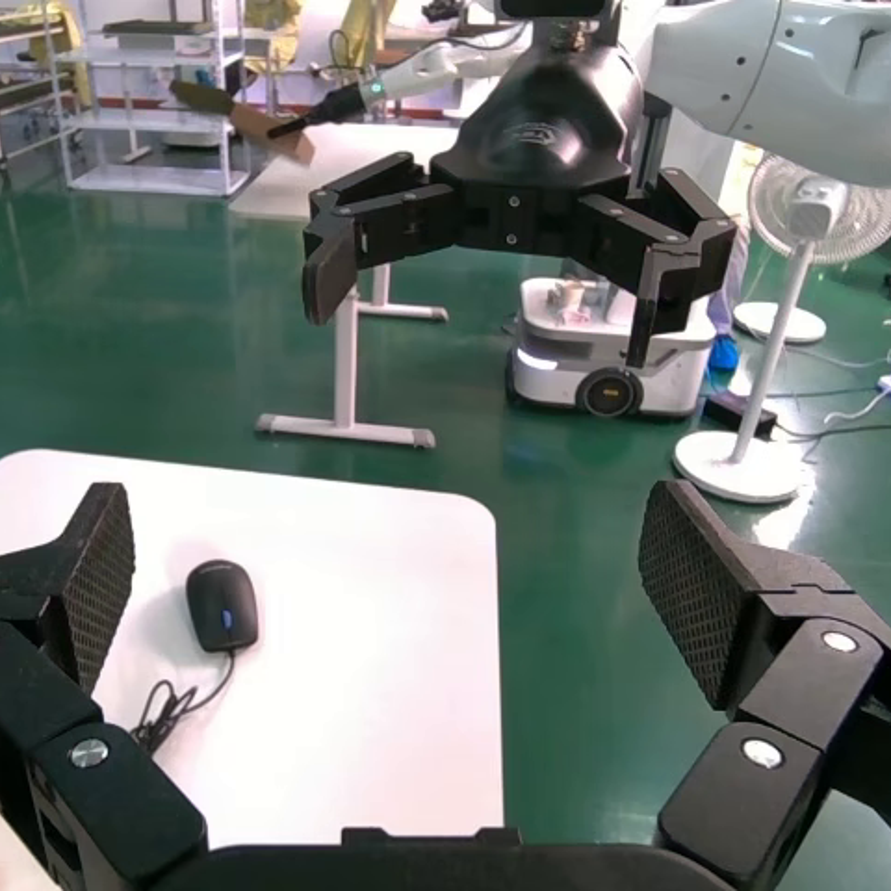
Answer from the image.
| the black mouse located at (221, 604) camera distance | 64.2 centimeters |
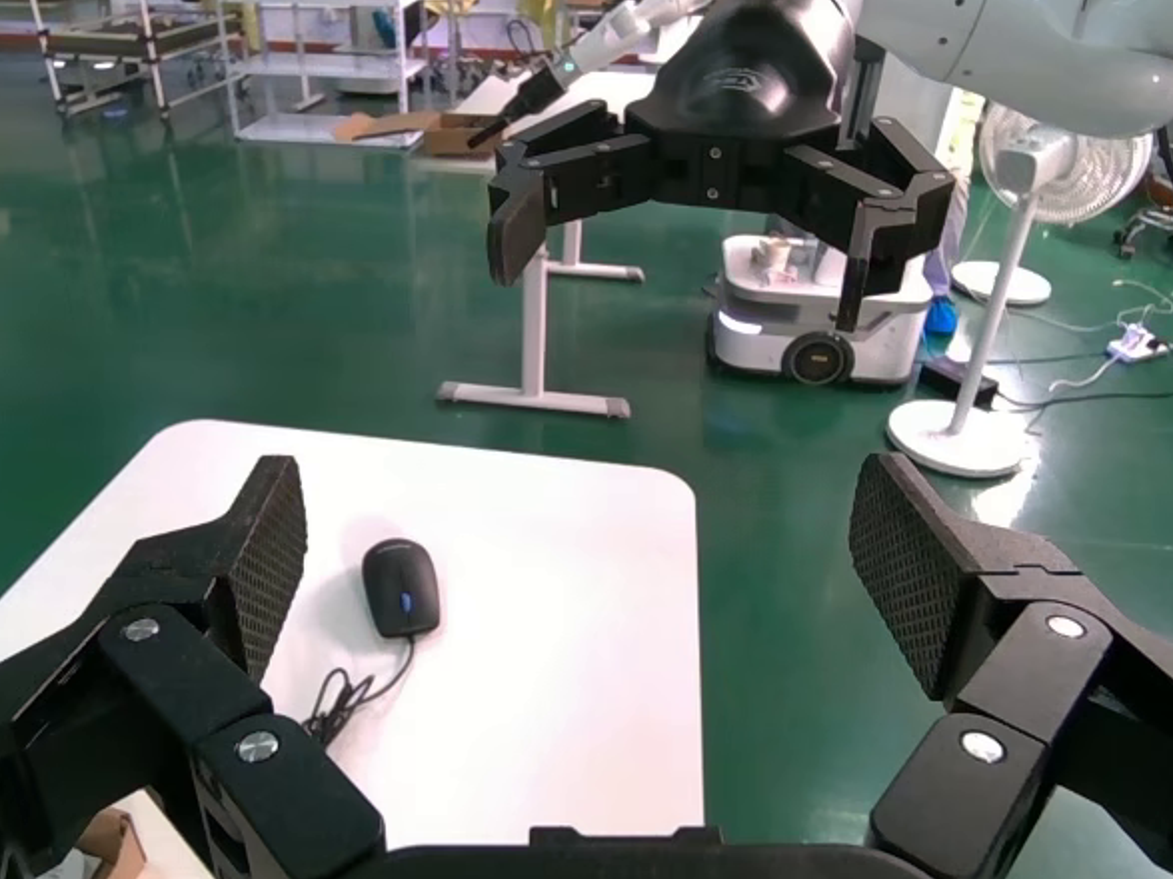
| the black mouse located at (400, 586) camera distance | 64.1 centimeters |
